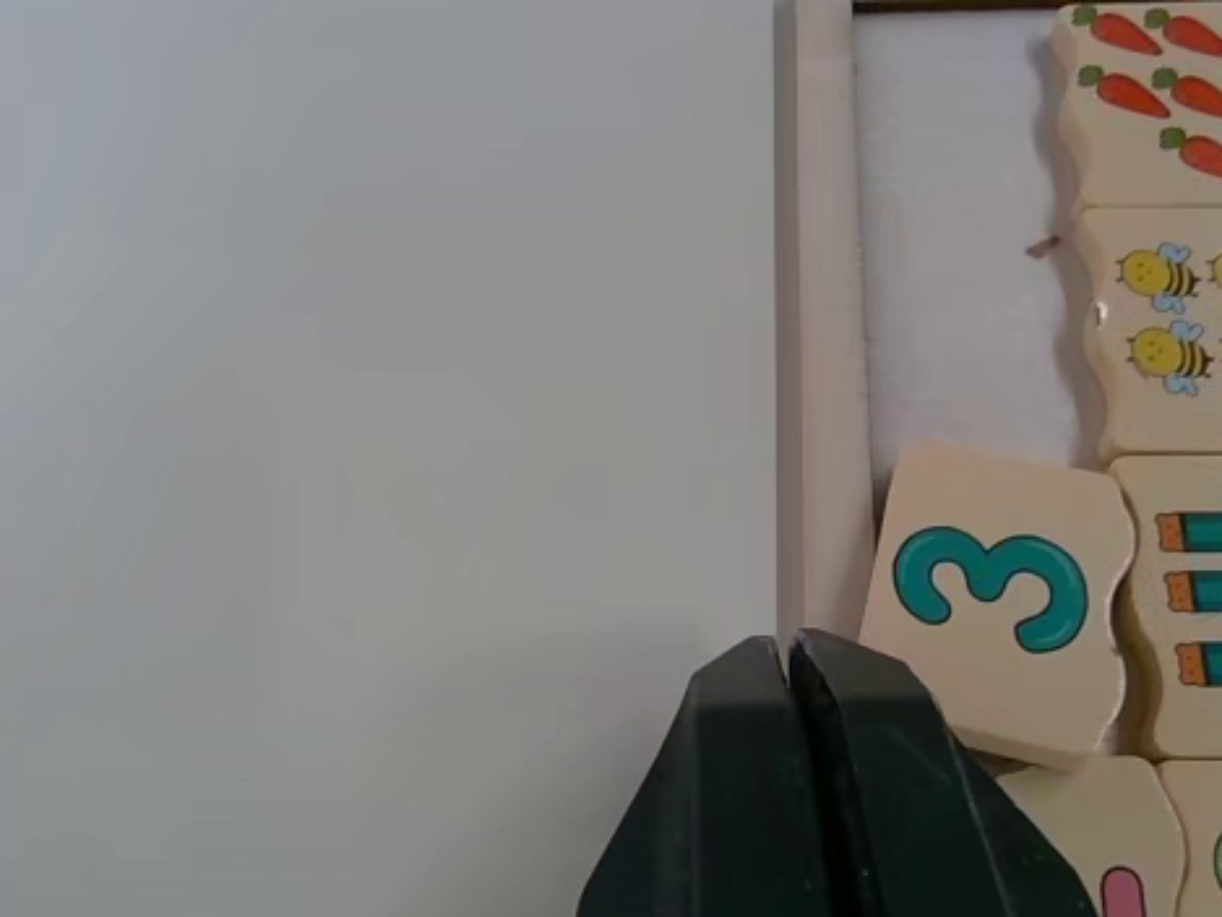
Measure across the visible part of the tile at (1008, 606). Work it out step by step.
True size ≈ 2.7 cm
Edges: (874, 579), (1111, 627)
Size in the image = sqrt((1111 - 874)^2 + (627 - 579)^2) = 242 px
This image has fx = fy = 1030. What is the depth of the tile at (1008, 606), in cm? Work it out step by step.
Distance from the camera = focal length * true size / size in the image = 1030 * 2.7 / 242 = 11.5 cm
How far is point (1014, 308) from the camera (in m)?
0.131
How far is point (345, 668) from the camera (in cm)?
12.0
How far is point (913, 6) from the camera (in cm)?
15.3
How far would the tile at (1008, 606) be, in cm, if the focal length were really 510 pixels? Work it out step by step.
Distance from the camera = focal length * true size / size in the image = 510 * 2.7 / 242 = 5.7 cm
